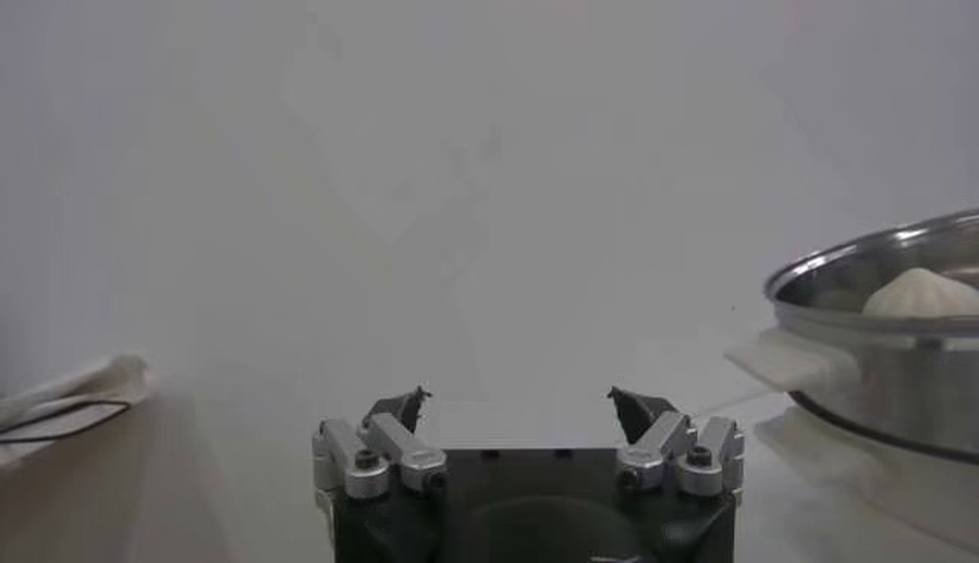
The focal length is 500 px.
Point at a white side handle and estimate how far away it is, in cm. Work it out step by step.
Location: (790, 363)
Edge pixels: (737, 345), (849, 383)
Apparent size = √((849 − 737)² + (383 − 345)²) = 118 px
Actual size ≈ 7.5 cm
Distance = focal length × actual size ÷ apparent size = 500 × 7.5 ÷ 118 = 31.8 cm
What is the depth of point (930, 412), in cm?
24.8
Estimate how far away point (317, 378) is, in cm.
65.6
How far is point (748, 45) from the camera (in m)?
0.633
